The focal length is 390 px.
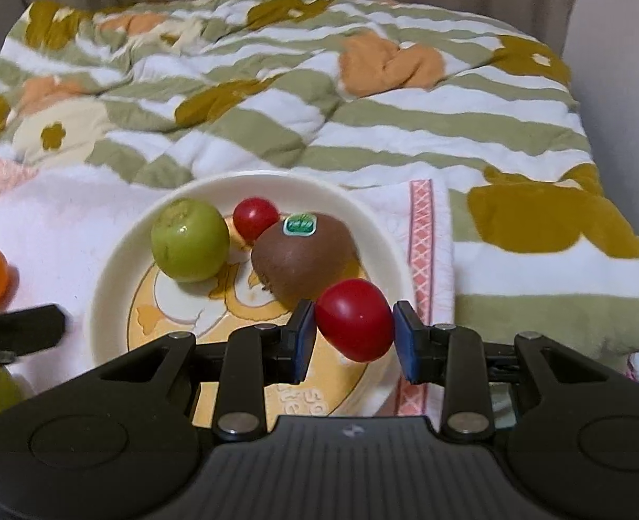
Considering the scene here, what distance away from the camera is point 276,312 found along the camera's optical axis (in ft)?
0.798

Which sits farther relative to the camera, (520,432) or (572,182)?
(572,182)

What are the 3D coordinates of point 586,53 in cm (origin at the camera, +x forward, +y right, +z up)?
(75.3, 70.8, 53.4)

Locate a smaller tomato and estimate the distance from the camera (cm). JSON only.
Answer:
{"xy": [256, 218], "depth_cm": 25.7}

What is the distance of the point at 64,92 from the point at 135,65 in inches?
7.82

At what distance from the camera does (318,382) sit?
0.216 metres

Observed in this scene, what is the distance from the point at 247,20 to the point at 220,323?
3.088ft

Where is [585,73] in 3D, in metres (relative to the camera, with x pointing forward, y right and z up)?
(0.781, 0.708, 0.484)

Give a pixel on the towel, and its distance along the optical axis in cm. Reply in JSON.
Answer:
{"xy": [58, 219], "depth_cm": 30.9}

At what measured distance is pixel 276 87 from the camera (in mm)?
629

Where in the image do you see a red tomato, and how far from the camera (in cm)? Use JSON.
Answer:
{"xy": [355, 320], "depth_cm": 13.6}

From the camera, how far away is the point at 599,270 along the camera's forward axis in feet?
1.091

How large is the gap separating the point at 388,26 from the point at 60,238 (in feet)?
2.850

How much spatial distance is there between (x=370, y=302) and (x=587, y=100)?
1037 millimetres

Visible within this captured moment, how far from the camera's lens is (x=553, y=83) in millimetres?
655

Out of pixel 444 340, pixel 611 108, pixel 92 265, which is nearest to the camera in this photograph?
pixel 444 340

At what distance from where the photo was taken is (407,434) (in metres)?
0.057

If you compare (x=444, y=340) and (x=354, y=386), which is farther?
(x=354, y=386)

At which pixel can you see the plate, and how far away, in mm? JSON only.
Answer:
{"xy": [116, 272], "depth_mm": 241}

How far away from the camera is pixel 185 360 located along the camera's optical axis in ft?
0.284

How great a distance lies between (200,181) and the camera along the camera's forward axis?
0.885ft
